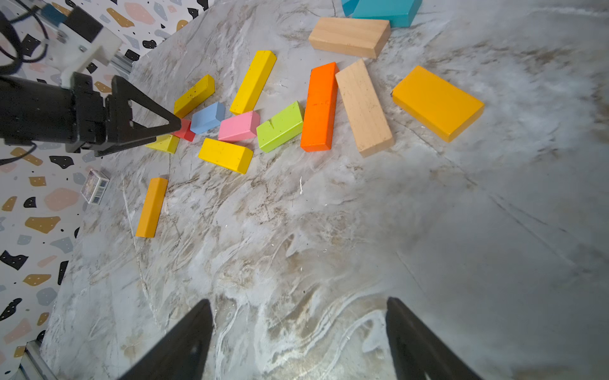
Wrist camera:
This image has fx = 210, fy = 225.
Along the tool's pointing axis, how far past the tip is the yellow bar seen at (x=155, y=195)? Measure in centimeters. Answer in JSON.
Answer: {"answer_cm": 23.6}
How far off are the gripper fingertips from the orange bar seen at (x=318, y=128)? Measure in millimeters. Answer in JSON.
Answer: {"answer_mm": 159}
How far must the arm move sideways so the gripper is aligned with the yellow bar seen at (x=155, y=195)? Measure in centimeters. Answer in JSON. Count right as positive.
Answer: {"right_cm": -23.4}
